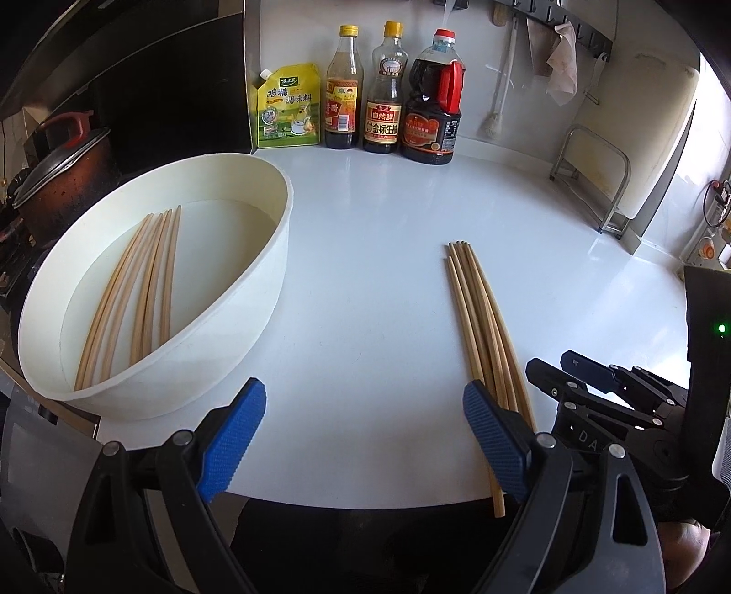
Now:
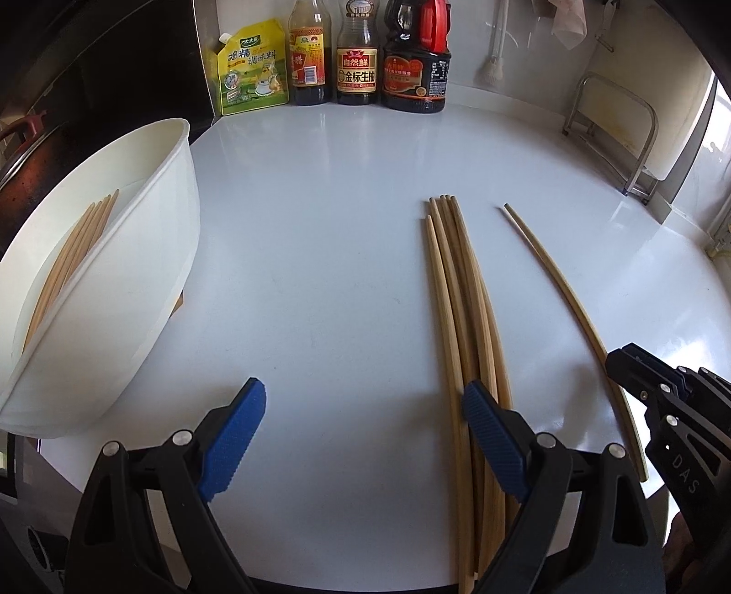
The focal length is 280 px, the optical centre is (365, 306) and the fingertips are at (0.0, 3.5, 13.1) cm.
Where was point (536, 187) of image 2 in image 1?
[525, 232]
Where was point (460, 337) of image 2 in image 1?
[480, 352]
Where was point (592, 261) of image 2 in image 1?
[575, 288]
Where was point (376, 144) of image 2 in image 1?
[396, 190]
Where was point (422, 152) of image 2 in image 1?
[432, 198]
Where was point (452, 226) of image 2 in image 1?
[466, 266]
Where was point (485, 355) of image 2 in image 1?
[496, 358]
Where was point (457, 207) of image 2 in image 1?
[470, 252]
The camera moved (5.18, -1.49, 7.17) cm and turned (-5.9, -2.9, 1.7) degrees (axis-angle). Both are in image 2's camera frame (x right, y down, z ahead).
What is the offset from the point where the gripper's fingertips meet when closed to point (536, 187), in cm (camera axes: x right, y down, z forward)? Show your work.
Same point in image 1: (525, 232)
Lens distortion: too large to triangulate
Depth ≈ 23.5 cm
Right of the camera ≈ 18.0 cm
Down from the camera ≈ -12.5 cm
From the fingertips = (right, down, depth) - fingertips = (18.0, -12.5, 23.5) - (0.0, 3.5, 13.1) = (18.0, -16.0, 10.4) cm
Would the fingertips close on that exact spot? no
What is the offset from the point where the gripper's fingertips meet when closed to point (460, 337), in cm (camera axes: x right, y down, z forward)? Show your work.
Same point in image 1: (480, 352)
Lens distortion: too large to triangulate
Depth ≈ 13.9 cm
Right of the camera ≈ 4.9 cm
Down from the camera ≈ 1.6 cm
From the fingertips = (right, down, depth) - fingertips = (4.9, 1.6, 13.9) - (0.0, 3.5, 13.1) = (4.9, -1.9, 0.8) cm
Would the fingertips close on that exact spot? maybe
